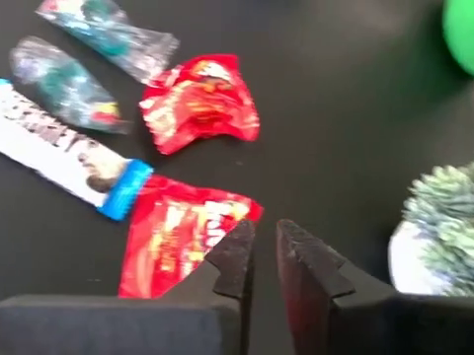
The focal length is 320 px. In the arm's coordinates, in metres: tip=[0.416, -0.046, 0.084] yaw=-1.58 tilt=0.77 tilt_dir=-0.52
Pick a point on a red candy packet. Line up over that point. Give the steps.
Red candy packet: at (196, 104)
Spot straight below the gripper: (190, 254)
Offset right in the picture ≈ -0.007 m
Offset up in the picture ≈ 0.087 m
Picture right, in the arm's axes = (cos(yaw), sin(yaw)) = (cos(-1.58), sin(-1.58)) = (-0.009, -1.000)
Picture up, in the arm's axes = (-sin(yaw), cos(yaw)) = (1.000, -0.009)
Move = offset right × picture right + offset up × picture up = -0.007 × (-0.009, -1.000) + 0.087 × (1.000, -0.009) = (0.087, 0.006) m
Target = tip + move = (0.416, -0.046) + (0.087, 0.006) = (0.503, -0.040) m
Length of the move = √(0.087² + 0.006²) = 0.087 m
Already lined up (within 0.02 m)? 0.087 ≥ 0.02, so no
